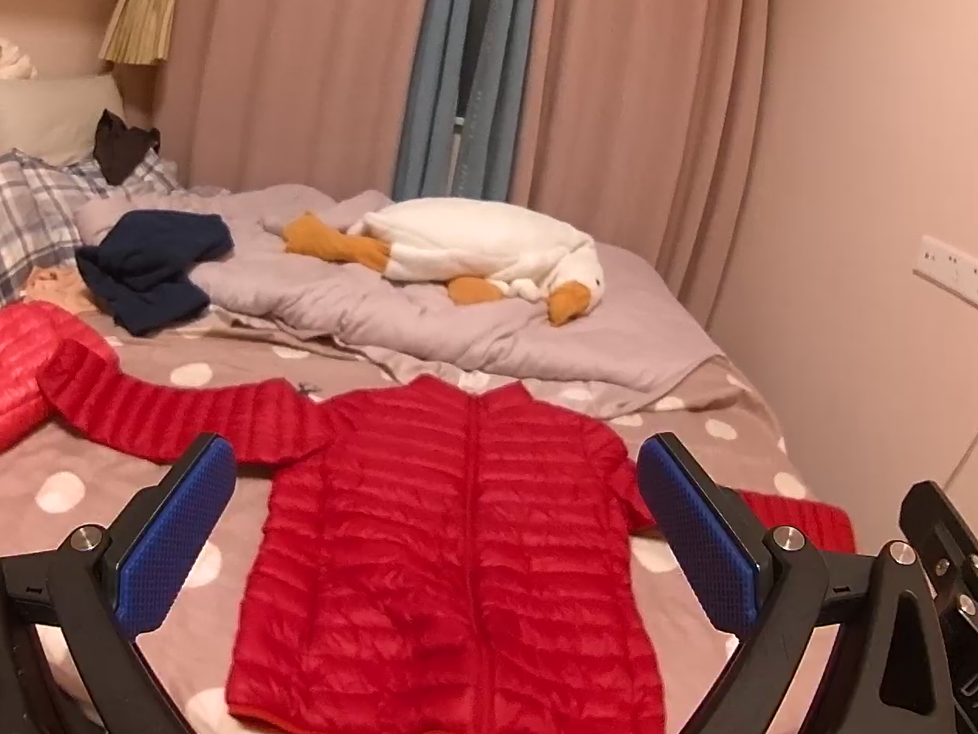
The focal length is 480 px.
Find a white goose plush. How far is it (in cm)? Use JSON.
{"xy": [490, 252], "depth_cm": 101.3}
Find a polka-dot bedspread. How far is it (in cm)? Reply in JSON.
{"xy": [56, 482], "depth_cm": 39.4}
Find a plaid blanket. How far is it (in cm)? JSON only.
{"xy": [30, 231], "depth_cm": 78.1}
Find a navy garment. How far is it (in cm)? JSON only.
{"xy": [138, 269], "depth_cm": 81.2}
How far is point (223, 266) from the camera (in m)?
0.958
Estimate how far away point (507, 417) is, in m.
0.654
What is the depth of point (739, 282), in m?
1.500
